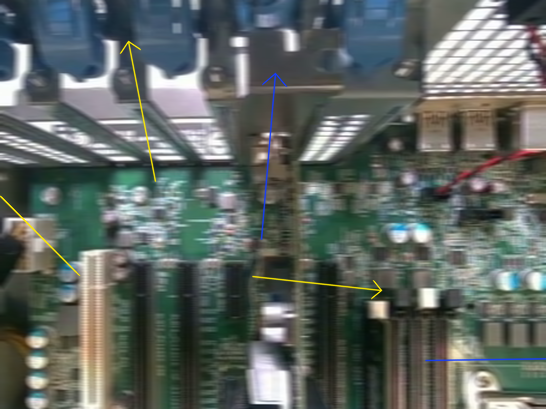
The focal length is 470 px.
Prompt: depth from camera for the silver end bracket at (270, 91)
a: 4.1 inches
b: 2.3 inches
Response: a

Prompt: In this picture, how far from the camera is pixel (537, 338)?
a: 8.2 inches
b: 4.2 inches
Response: a

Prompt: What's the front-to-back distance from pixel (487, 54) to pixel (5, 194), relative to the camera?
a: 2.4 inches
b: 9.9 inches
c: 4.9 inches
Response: a

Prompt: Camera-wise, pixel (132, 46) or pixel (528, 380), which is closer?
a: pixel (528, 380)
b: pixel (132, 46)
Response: b

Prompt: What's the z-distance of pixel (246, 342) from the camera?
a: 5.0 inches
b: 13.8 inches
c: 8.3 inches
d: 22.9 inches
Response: c

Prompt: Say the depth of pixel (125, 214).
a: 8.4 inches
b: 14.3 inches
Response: a

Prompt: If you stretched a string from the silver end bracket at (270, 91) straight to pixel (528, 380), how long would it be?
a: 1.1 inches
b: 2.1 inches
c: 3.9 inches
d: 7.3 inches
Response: d

